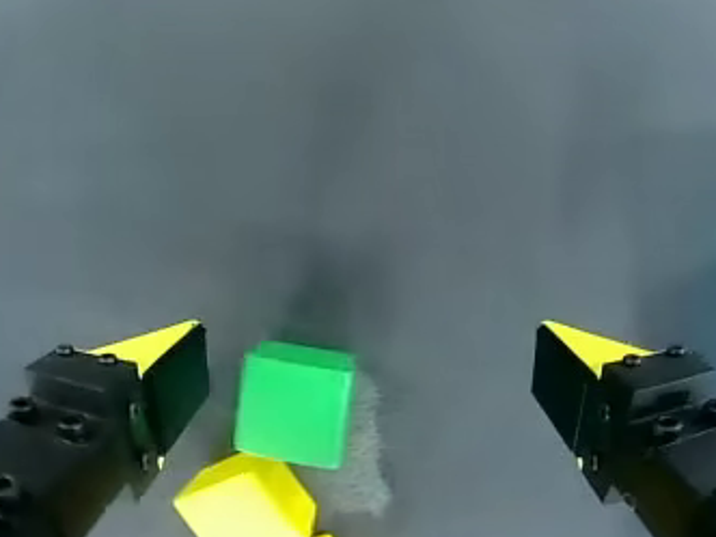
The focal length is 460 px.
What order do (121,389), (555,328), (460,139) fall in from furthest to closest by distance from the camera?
(460,139)
(555,328)
(121,389)

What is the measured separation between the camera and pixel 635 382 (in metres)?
0.07

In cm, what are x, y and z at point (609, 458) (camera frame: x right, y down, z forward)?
(4.6, 3.9, 7.3)

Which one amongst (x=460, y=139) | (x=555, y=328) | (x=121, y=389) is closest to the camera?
(x=121, y=389)

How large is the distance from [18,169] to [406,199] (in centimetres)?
16.5

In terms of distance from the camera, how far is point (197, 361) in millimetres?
110

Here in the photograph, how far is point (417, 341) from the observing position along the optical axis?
14.5 centimetres

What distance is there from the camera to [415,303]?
14.6cm

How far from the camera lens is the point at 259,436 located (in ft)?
0.39

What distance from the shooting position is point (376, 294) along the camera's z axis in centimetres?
14.7

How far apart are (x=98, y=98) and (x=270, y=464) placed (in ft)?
0.49

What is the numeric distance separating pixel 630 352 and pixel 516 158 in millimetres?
83

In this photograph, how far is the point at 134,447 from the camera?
0.07 m

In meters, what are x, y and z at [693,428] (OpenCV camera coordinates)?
(0.057, 0.032, 0.061)

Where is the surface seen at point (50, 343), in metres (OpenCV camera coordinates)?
(-0.121, 0.037, 0.151)

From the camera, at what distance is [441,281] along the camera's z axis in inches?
5.75

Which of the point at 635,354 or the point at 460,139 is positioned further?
the point at 460,139

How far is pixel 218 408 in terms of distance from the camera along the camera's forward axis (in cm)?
14.8

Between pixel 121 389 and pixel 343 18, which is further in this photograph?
pixel 343 18

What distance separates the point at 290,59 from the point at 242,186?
0.05 meters

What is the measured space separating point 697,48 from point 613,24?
1.85 inches

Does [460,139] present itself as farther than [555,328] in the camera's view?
Yes

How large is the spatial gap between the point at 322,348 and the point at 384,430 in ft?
0.11
